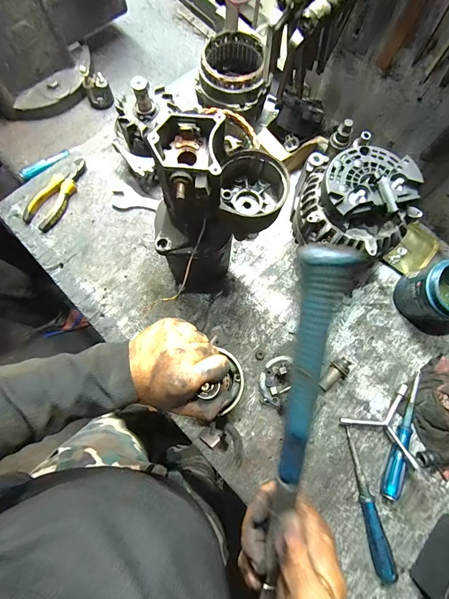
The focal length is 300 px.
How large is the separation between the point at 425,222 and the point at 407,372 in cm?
28.6

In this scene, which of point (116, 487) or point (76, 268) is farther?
point (76, 268)

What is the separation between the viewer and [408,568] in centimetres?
43.3

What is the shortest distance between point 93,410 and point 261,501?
0.186 m

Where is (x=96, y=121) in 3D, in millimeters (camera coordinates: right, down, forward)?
(-280, -390, 651)

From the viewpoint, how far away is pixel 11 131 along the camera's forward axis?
0.630 metres

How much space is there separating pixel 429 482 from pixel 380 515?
0.094 meters

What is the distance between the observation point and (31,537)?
0.751ft

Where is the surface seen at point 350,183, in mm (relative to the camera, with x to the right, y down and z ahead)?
(163, -150, 384)

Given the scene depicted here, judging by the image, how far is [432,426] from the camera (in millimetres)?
468

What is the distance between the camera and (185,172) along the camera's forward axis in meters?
0.277

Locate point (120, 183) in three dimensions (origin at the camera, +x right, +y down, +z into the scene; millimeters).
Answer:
(-202, -224, 576)

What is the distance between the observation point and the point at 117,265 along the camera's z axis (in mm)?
537

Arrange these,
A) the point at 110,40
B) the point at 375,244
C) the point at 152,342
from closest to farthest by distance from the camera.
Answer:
1. the point at 152,342
2. the point at 375,244
3. the point at 110,40

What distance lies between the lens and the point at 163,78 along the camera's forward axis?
2.281 ft

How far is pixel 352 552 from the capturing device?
435 mm

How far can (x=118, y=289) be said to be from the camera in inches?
20.66

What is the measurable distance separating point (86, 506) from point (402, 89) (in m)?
0.661

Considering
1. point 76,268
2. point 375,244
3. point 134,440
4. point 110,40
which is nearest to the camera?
point 375,244

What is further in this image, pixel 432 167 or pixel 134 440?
pixel 134 440

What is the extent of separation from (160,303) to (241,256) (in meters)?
0.171

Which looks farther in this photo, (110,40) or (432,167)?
(110,40)

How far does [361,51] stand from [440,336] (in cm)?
48.0
